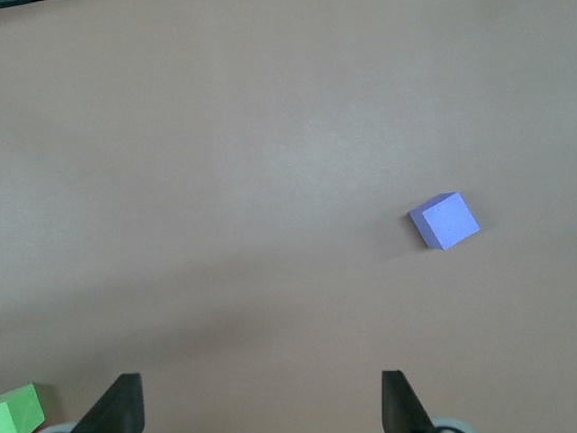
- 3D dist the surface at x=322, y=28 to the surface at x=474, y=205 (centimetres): 34.4
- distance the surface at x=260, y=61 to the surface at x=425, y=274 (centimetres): 39.9
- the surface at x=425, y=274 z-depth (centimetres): 61.0
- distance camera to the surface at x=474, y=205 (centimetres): 60.8
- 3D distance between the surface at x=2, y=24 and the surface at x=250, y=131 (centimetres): 38.2
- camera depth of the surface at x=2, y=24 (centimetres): 58.5
